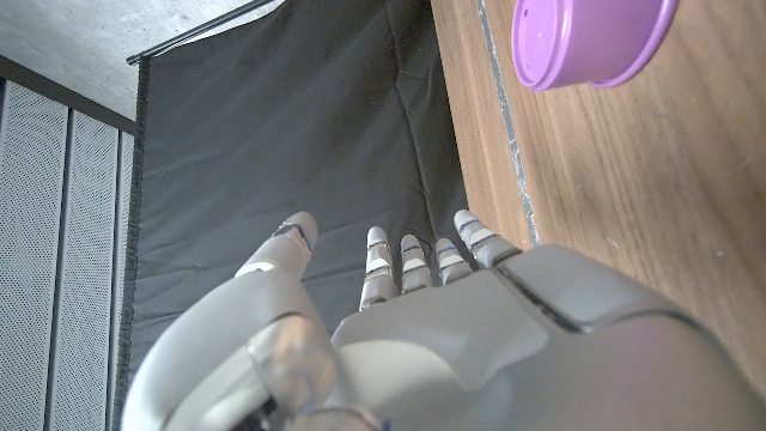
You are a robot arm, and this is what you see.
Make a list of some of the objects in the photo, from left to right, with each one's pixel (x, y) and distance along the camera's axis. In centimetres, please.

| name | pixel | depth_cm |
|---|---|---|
| black fabric curtain | [336, 111] | 64.2 |
| purple plastic cup | [557, 43] | 11.7 |

